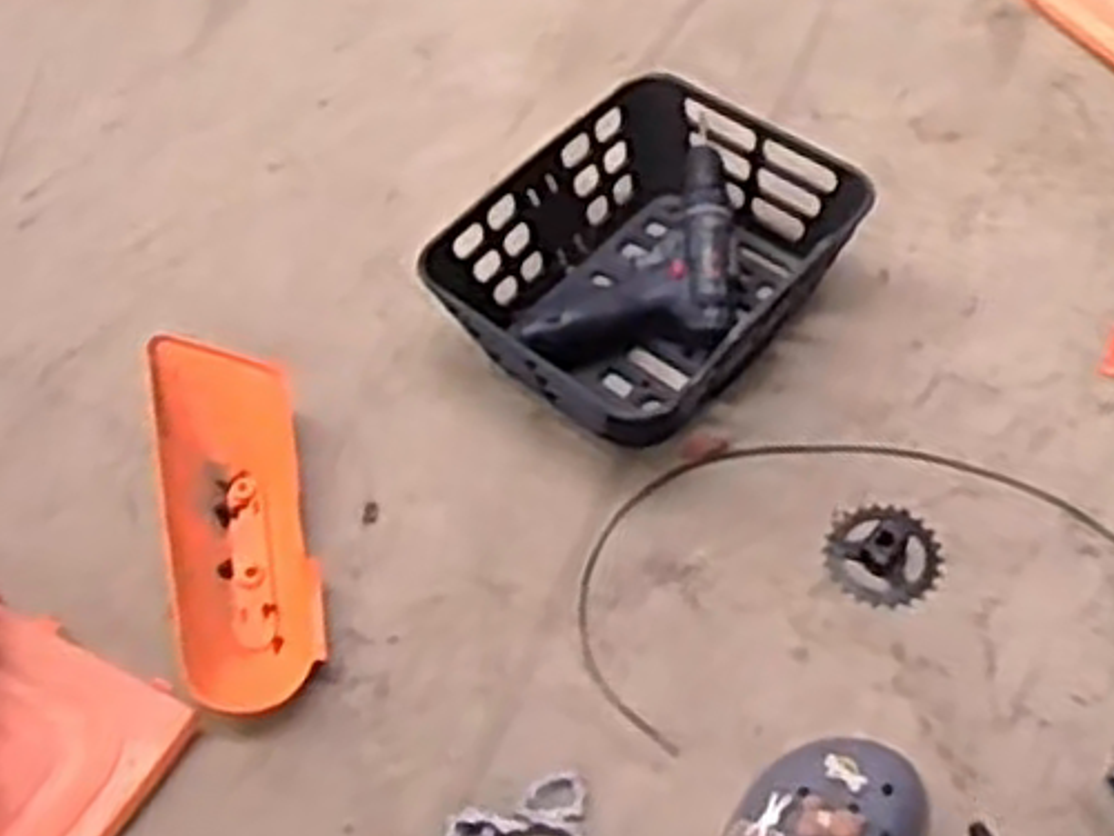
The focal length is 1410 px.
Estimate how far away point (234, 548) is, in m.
1.079
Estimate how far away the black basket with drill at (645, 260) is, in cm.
120.5
